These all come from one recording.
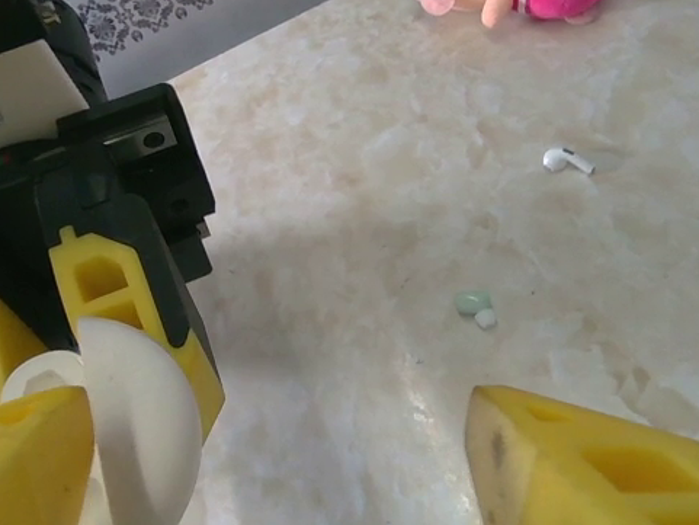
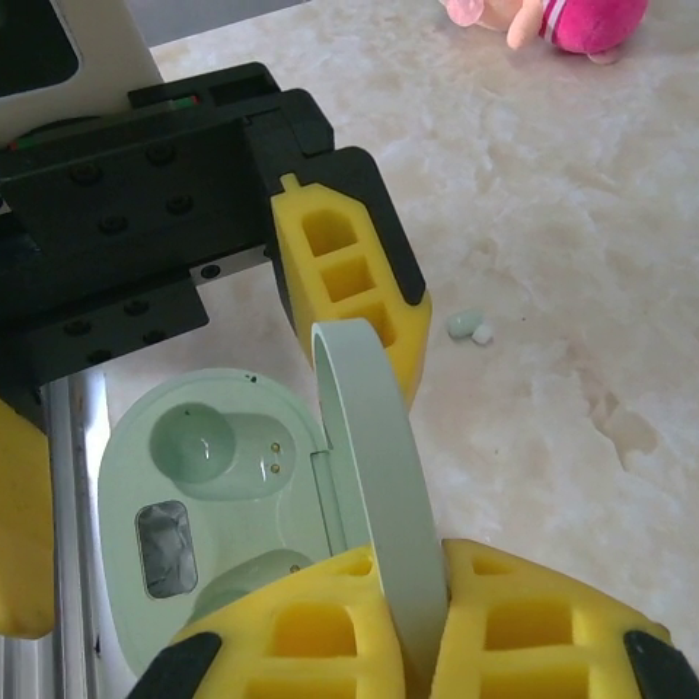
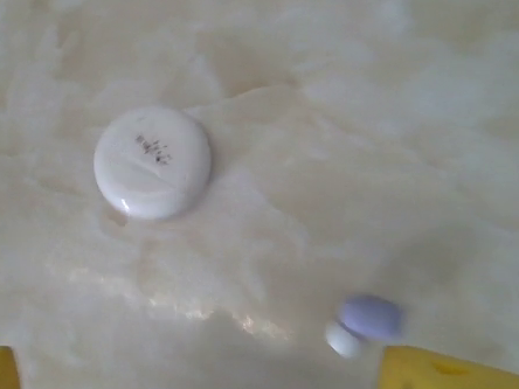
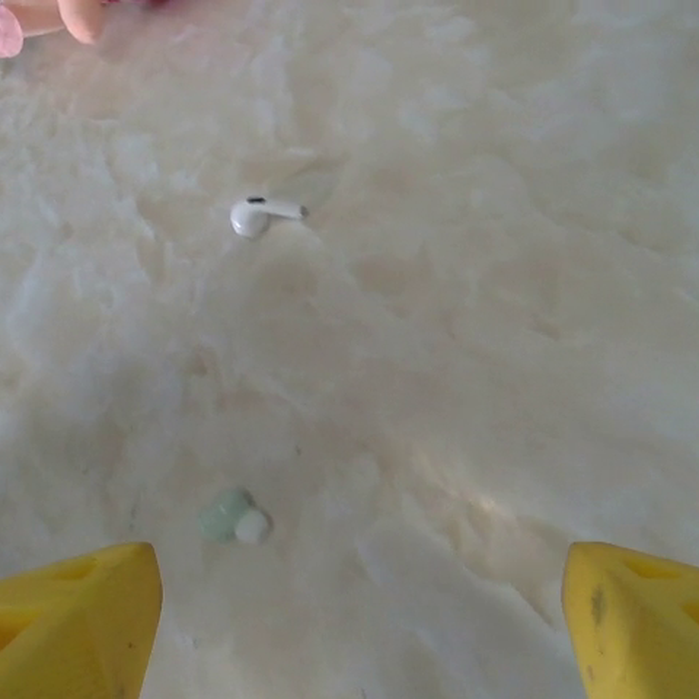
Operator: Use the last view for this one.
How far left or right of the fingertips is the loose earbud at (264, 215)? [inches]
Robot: Left: 1.6 inches
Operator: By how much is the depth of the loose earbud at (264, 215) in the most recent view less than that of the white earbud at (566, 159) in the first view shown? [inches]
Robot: 5.6 inches
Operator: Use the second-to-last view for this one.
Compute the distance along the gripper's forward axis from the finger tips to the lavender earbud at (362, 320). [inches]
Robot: 2.3 inches
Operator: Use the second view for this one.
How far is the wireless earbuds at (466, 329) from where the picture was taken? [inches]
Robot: 13.8 inches
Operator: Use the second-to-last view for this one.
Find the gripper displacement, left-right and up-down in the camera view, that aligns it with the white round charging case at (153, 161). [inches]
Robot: Left: 0.7 inches; up: 0.1 inches
